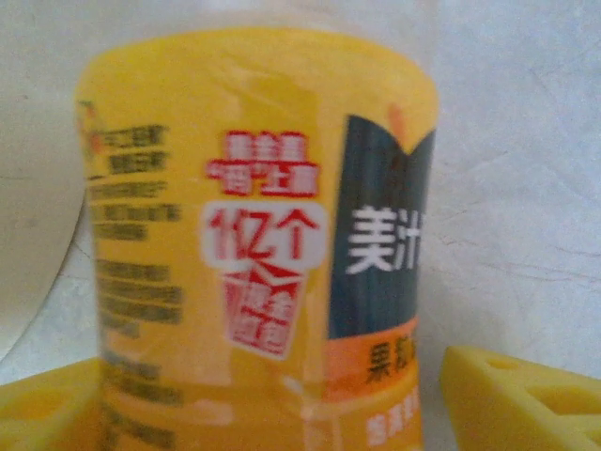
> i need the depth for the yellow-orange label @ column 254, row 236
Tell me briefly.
Around 5.8 centimeters.
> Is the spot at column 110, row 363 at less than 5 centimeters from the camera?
No
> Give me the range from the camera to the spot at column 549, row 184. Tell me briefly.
Its depth is about 9.3 centimeters.
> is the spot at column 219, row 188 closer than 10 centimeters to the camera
Yes
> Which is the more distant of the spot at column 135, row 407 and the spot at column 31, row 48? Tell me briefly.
The spot at column 31, row 48 is the more distant one.
